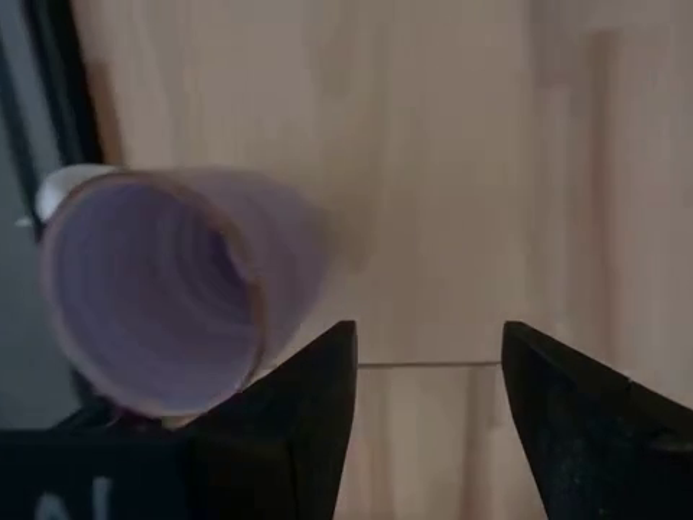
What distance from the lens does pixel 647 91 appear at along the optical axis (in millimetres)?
218

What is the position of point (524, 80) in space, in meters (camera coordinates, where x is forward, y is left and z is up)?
(0.193, -0.076, 0.077)

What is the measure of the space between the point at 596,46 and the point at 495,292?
0.133m

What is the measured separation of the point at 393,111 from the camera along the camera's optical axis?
0.212 meters

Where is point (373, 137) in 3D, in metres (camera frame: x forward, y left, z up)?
(0.217, -0.013, 0.057)

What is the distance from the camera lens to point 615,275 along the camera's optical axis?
9.52 inches

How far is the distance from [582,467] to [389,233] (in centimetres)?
16.5

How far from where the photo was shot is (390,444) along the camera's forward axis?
30.4 centimetres

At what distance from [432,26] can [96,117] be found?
22.9cm

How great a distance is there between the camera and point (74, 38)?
30.5 cm

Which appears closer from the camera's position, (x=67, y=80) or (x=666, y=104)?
(x=666, y=104)

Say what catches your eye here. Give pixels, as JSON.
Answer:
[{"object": "purple mug", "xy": [168, 295]}]

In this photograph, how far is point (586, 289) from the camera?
0.248 meters

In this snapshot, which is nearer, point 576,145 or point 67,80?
point 576,145

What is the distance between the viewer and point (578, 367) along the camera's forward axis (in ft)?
0.250

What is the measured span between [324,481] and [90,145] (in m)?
0.309

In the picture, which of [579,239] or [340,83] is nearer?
[340,83]

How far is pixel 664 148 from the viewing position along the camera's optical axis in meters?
0.221
